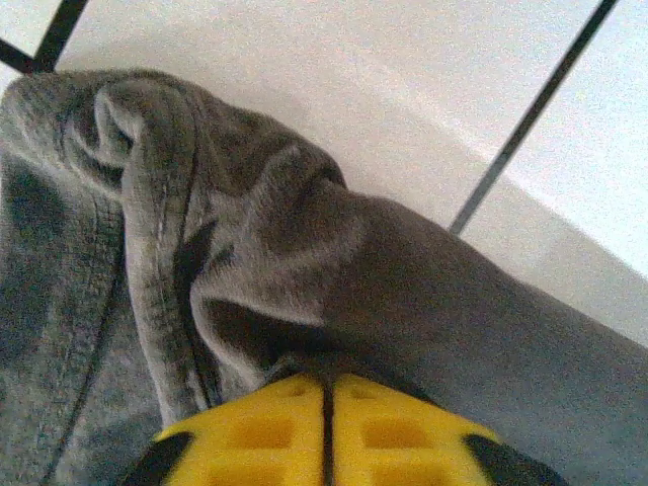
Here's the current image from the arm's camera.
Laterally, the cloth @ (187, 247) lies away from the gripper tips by 2.7cm left.
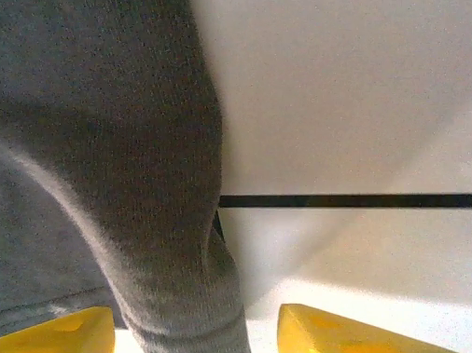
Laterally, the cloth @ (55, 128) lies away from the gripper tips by 3.4cm left.
